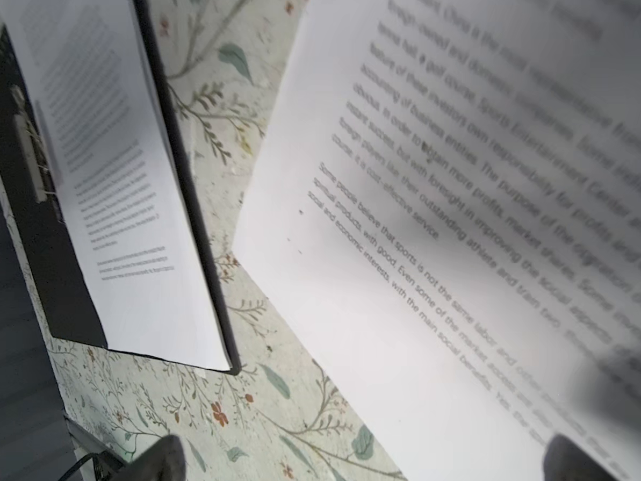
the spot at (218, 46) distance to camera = 176 mm
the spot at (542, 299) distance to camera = 96 mm
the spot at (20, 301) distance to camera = 660 mm
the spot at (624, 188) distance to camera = 79 mm
